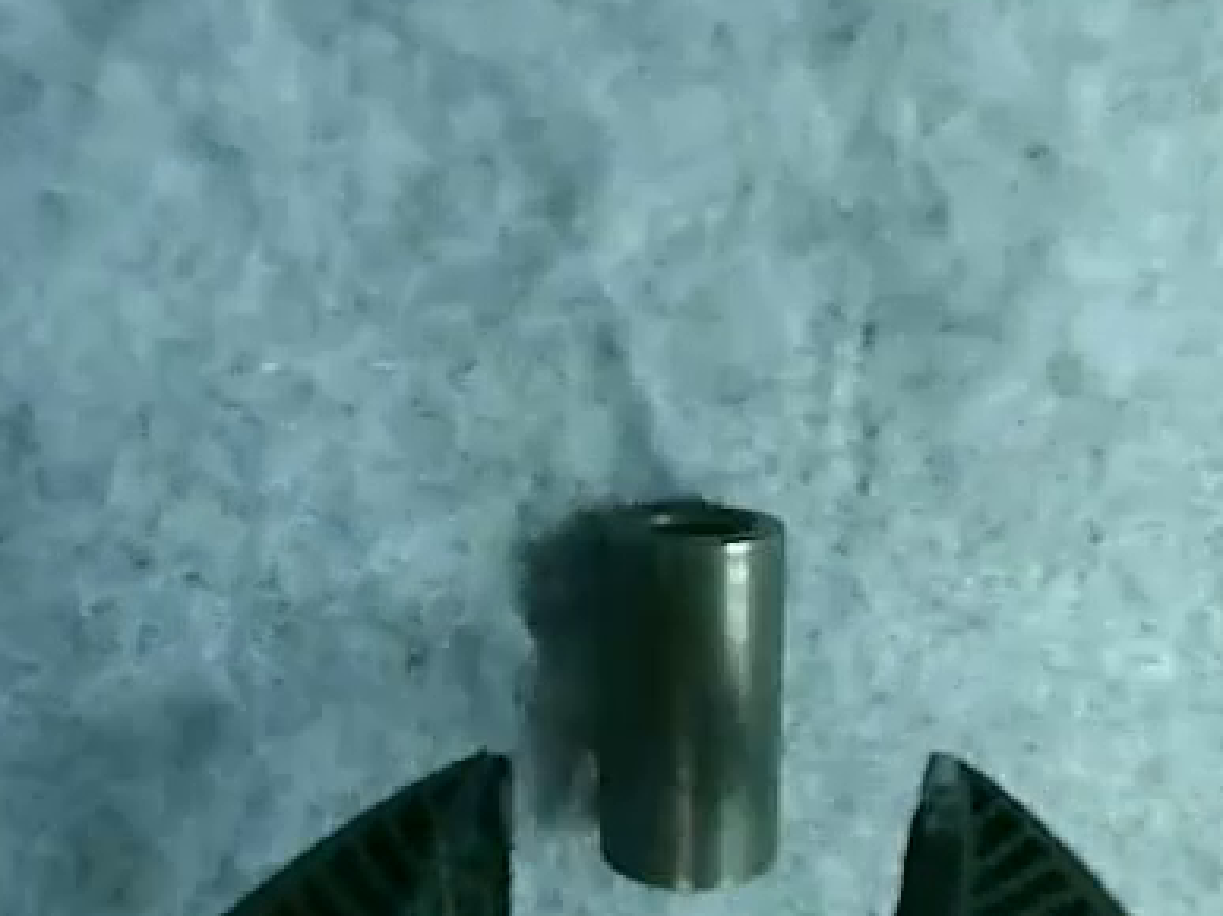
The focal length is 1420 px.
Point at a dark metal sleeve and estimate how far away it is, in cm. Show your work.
Pixel: (690, 683)
Edge pixels: (599, 693), (779, 696)
Apparent size = √((779 − 599)² + (696 − 693)²) = 180 px
Real size ≈ 1.7 cm
Depth = focal length × real size ÷ apparent size = 1420 × 1.7 ÷ 180 = 13.4 cm
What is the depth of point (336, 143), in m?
0.126
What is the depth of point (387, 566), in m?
0.135
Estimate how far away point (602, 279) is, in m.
0.137
